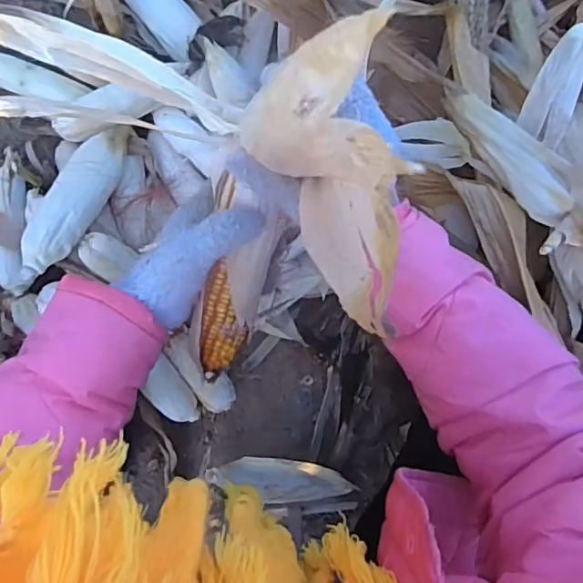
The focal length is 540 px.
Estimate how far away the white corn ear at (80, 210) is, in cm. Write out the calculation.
Opposite edges: (126, 126), (27, 275)
Real size ≈ 23.9 cm
Apparent size = √((126 − 27)² + (275 − 126)²) = 179 px
Distance = focal length × real size / apparent size = 540 × 23.9 / 179 = 72.1 cm
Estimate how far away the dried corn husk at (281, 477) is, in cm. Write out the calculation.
Opposite edges: (205, 479), (356, 487)
Real size ≈ 23.0 cm
Apparent size = √((356 − 205)² + (487 − 479)²) = 151 px
Distance = focal length × real size / apparent size = 540 × 23.0 / 151 = 82.3 cm
